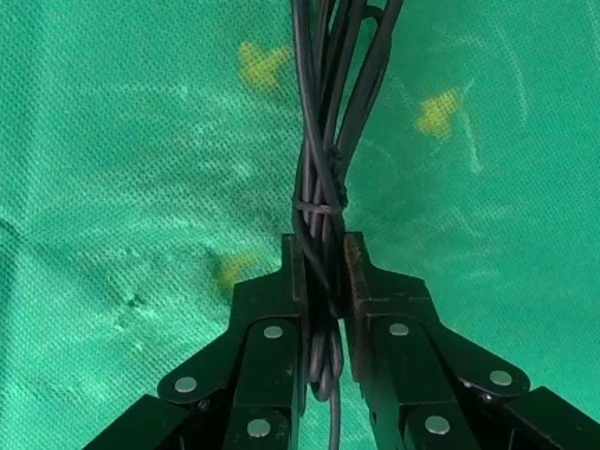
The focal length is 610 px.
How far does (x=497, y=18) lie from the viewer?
192 millimetres

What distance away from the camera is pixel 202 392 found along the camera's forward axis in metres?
0.10

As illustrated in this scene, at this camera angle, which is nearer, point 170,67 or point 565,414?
point 565,414

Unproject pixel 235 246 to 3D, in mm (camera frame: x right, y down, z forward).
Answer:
(-20, 7, 188)

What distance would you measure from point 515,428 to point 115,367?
12.9 cm

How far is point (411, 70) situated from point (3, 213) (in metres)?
0.13

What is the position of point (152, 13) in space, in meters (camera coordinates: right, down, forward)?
(-0.041, -0.058, 0.168)

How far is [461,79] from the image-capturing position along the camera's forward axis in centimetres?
19.4

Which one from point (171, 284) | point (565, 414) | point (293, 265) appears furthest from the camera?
point (171, 284)

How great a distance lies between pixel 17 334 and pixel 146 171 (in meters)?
0.06

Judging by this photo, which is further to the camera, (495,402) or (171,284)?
(171,284)

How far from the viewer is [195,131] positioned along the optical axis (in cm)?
17.7

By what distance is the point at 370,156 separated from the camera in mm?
193

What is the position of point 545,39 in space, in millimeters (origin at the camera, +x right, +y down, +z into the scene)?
(78, -59, 197)

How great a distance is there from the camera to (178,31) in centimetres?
17.1

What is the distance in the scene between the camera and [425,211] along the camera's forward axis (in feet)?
0.66

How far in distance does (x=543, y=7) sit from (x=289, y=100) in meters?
0.09

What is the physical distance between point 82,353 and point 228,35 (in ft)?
0.34

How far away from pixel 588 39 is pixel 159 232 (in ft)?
0.49

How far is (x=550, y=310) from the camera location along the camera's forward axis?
0.22 metres

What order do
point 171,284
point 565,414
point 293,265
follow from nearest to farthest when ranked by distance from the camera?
point 565,414, point 293,265, point 171,284

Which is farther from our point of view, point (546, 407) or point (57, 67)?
point (57, 67)

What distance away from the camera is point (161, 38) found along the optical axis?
0.17 m
